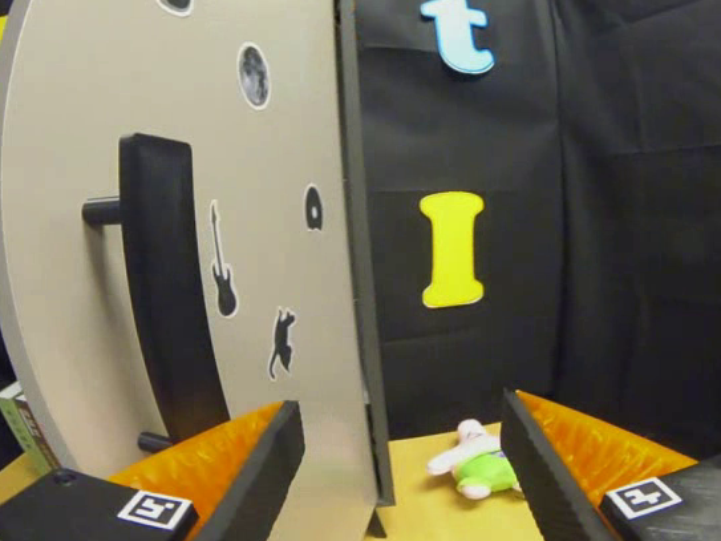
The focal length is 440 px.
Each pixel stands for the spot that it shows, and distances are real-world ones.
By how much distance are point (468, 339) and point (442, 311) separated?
0.138 meters

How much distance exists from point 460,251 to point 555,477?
3.474 ft

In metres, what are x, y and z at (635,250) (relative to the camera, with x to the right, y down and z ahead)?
(0.724, -0.035, 0.964)

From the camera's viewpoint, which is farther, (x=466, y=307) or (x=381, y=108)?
(x=466, y=307)

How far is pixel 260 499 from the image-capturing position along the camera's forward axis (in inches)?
3.94

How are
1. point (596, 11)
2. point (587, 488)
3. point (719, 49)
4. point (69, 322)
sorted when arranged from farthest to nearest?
point (596, 11) → point (719, 49) → point (69, 322) → point (587, 488)

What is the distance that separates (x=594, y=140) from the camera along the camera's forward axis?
1.022 meters

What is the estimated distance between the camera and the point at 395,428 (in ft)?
3.785

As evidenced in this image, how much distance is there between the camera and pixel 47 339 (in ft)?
0.404

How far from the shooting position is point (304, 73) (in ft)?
1.125

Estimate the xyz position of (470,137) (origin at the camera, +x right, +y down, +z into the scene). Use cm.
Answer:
(29.5, -39.9, 106.2)

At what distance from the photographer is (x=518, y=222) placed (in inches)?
45.54

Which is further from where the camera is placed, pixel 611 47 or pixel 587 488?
pixel 611 47

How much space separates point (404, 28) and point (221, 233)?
100.8 cm

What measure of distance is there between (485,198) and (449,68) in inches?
16.44

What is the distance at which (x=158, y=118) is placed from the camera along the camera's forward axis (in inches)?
7.03

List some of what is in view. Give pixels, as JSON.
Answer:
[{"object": "door", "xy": [161, 188]}]

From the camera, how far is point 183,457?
103mm
